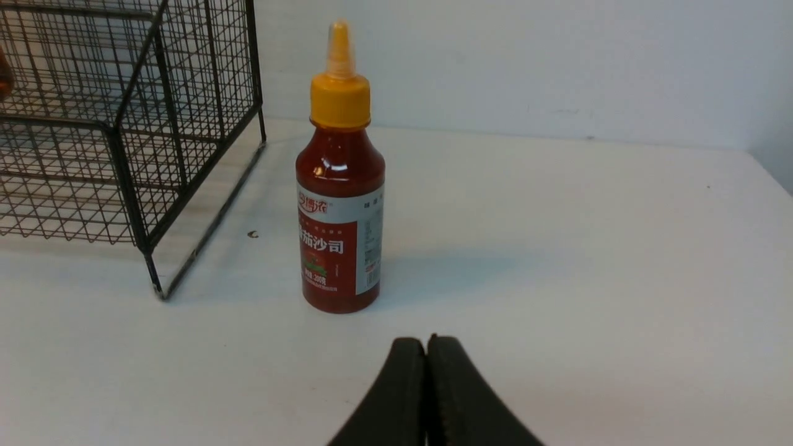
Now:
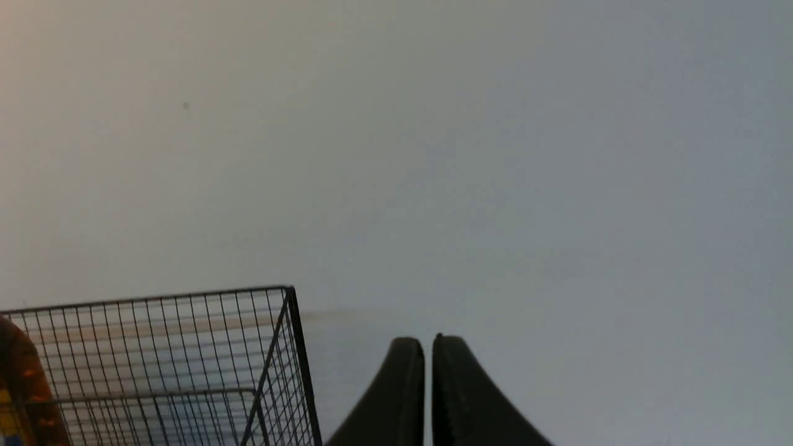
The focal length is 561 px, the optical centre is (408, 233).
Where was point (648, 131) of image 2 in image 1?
out of view
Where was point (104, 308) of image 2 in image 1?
out of view
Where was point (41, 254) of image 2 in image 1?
out of view
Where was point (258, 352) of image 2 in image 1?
out of view
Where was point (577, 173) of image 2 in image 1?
out of view
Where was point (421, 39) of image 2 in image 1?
out of view
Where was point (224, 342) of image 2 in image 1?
out of view
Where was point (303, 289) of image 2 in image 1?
out of view
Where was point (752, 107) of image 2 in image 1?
out of view
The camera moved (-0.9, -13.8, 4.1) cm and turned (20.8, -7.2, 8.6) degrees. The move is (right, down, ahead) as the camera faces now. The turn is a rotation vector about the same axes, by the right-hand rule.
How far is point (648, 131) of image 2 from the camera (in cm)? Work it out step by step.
Match in image 1: out of view, so can't triangulate
Depth ~ 42.8 cm
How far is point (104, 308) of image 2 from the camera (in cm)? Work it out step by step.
Match in image 1: out of view, so can't triangulate
Depth ~ 53.1 cm
